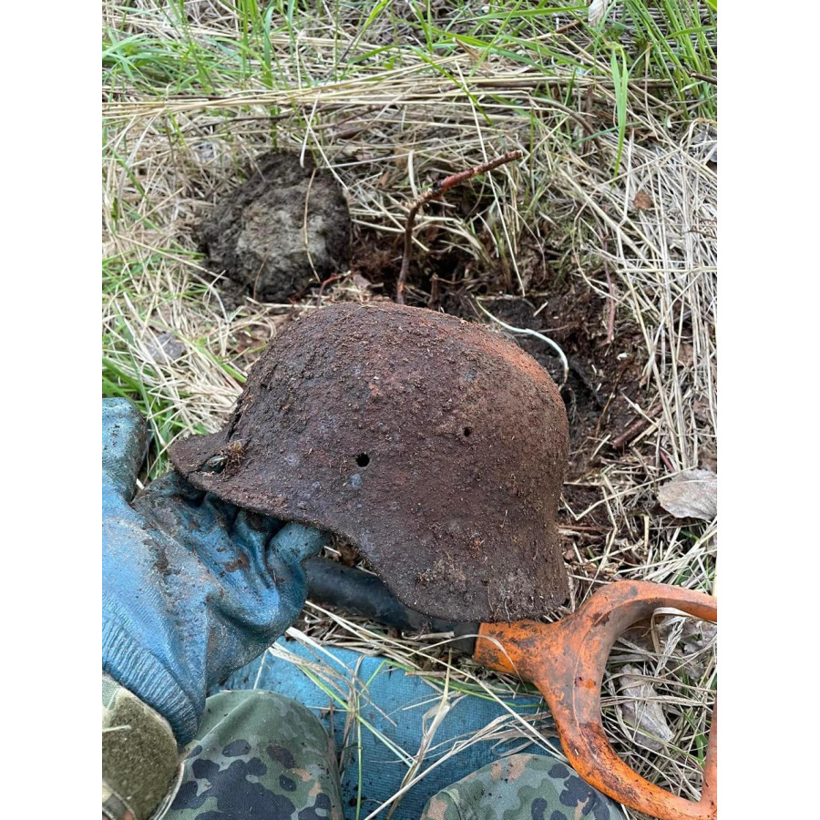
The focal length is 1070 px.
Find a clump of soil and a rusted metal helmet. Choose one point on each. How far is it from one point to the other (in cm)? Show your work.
Clump of soil: pixel (280, 229), depth ~ 95.6 cm
Rusted metal helmet: pixel (405, 456), depth ~ 65.0 cm
Offset across the image ~ 22.0 cm
Depth offset = 95.6 - 65.0 = 30.6 cm
Distance = sqrt(offset across the image**2 + depth offset**2) = sqrt(22.0**2 + 30.6**2) = 37.7 cm
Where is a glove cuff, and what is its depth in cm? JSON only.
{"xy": [148, 681], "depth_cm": 60.7}
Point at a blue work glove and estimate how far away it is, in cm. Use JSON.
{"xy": [187, 579], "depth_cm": 64.9}
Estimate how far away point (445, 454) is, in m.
0.652
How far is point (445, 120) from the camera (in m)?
0.980
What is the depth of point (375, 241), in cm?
97.5
